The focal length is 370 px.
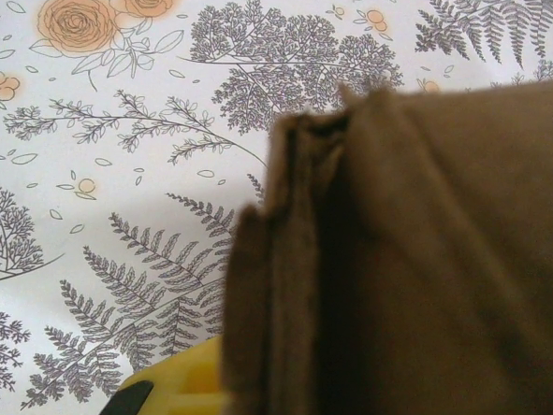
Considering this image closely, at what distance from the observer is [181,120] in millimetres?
195

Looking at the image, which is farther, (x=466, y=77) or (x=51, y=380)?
(x=466, y=77)

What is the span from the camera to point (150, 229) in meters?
0.180

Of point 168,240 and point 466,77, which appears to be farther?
point 466,77

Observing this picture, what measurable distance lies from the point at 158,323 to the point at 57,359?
0.045m

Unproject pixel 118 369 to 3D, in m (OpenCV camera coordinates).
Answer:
(-0.072, 0.074, 0.165)

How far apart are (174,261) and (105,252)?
3.3 cm

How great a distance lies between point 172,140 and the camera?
0.629 ft

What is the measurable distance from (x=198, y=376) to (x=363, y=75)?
205mm

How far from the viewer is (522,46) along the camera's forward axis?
0.261m

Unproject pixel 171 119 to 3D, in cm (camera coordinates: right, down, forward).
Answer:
(-5.6, -4.7, 19.4)

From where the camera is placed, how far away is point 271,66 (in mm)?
214

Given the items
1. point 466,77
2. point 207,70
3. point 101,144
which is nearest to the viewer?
point 101,144

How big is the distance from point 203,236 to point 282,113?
0.083m

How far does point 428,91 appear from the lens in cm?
23.3

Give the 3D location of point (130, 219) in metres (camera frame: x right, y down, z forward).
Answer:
(-0.072, 0.006, 0.179)

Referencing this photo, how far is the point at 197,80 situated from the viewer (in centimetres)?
20.2

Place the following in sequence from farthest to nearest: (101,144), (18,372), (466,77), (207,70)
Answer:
(466,77) → (207,70) → (101,144) → (18,372)

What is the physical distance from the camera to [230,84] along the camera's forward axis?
0.206 m

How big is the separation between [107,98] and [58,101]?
2.4 centimetres

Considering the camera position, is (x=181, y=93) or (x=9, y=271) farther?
(x=181, y=93)

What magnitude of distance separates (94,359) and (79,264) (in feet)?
0.143

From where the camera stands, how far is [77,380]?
160mm
